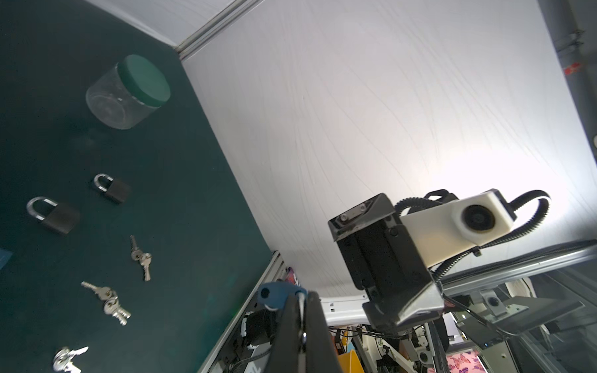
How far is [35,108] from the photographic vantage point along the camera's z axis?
314 mm

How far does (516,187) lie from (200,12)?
103.6 cm

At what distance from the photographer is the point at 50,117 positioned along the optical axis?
328 millimetres

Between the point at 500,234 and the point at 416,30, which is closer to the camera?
the point at 500,234

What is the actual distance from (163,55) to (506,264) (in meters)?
1.167

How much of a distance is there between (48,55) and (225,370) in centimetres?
54.6

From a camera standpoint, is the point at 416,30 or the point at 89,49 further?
the point at 416,30

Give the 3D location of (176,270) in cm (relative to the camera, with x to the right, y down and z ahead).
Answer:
(-22.9, 14.7, 42.1)

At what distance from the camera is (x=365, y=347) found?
0.069 m

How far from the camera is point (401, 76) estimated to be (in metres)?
0.644

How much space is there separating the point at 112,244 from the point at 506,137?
92.9 centimetres

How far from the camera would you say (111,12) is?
1.713 ft

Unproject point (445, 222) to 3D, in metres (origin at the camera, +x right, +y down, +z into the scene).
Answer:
(0.132, 0.030, 0.201)

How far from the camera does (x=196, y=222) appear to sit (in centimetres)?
51.3

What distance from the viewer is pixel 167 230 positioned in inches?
17.14

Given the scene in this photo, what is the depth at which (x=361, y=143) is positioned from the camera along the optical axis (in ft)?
2.285

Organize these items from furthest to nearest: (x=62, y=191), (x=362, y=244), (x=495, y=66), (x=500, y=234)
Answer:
(x=495, y=66)
(x=62, y=191)
(x=362, y=244)
(x=500, y=234)

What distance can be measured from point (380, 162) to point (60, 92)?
2.387 ft

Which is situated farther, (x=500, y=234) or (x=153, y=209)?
(x=153, y=209)

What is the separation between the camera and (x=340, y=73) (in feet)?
2.219

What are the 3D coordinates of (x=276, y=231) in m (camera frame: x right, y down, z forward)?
(-0.080, 0.152, 0.808)

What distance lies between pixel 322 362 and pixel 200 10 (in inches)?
33.57

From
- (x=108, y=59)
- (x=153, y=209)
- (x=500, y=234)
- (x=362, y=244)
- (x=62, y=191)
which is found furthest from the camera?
(x=108, y=59)
